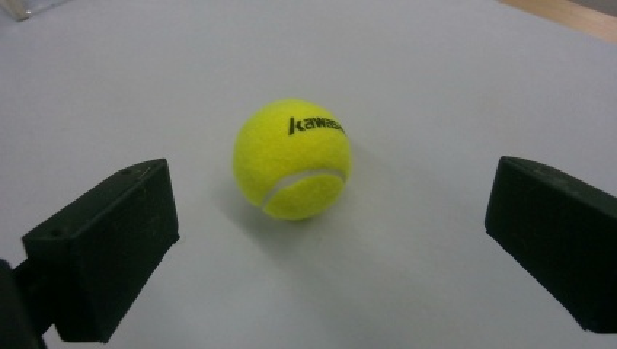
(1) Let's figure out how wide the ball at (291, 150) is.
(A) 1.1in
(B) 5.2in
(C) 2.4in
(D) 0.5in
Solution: C
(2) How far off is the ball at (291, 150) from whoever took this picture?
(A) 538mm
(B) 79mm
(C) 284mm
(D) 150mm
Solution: D
